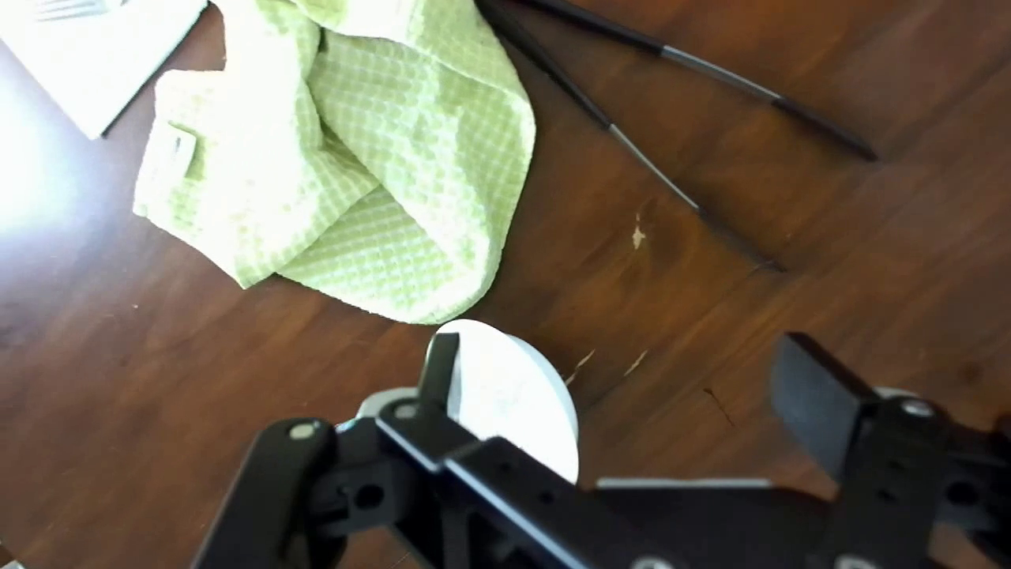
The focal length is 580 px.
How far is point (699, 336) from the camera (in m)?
0.401
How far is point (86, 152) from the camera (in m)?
0.462
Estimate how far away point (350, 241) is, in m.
0.423
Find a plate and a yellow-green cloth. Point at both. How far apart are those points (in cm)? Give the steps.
Plate: at (513, 395), depth ≈ 36.4 cm
Yellow-green cloth: at (411, 197), depth ≈ 39.1 cm
Difference across the image ≈ 14.5 cm
Depth difference = 39.1 - 36.4 = 2.7 cm
Total distance = √(difference across the image² + depth difference²) = √(14.5² + 2.7²) = 14.7 cm
